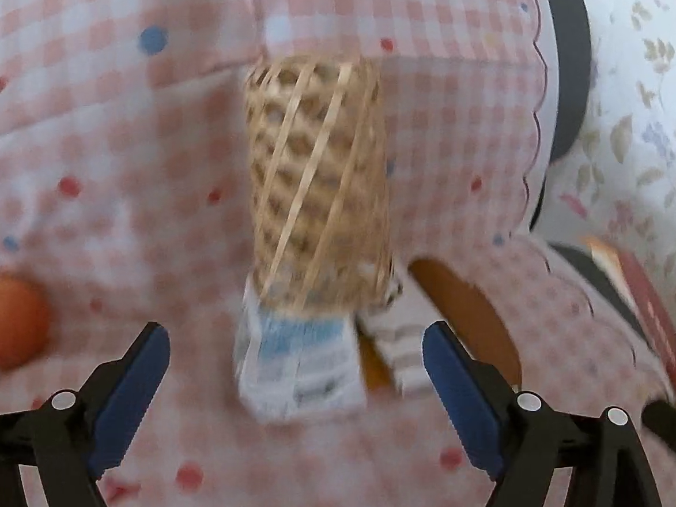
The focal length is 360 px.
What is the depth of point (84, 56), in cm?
14.9
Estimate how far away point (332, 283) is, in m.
0.189
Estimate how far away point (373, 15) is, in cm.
19.8
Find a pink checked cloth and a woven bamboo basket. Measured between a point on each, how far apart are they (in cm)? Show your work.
Pink checked cloth: at (75, 38), depth ≈ 14.3 cm
Woven bamboo basket: at (314, 113), depth ≈ 14.8 cm
Difference in the image plane ≈ 13.7 cm
Depth difference = 14.8 - 14.3 = 0.5 cm
Straight-line distance = √(difference in the image plane² + depth difference²) = √(13.7² + 0.5²) = 13.7 cm
